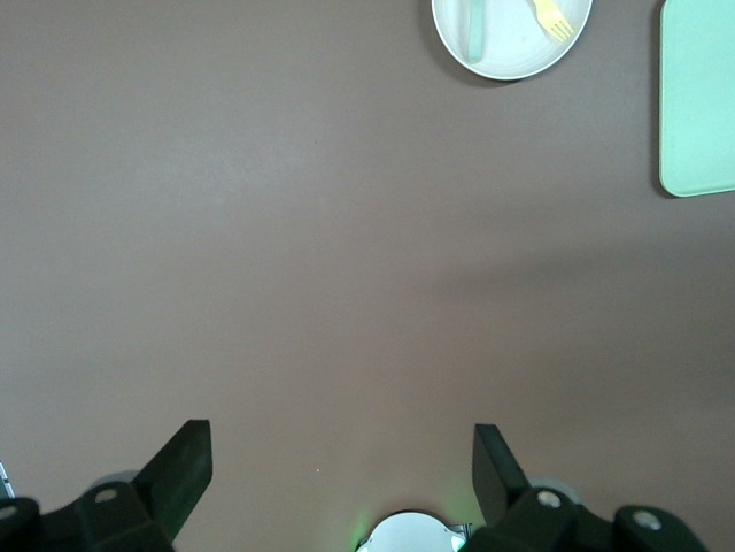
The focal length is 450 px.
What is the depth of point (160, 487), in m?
0.116
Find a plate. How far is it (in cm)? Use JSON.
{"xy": [511, 56], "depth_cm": 58.2}
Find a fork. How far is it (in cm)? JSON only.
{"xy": [555, 17], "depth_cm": 56.8}
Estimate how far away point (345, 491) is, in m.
0.734
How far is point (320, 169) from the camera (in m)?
0.622
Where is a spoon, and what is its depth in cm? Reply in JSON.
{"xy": [474, 30], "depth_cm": 57.2}
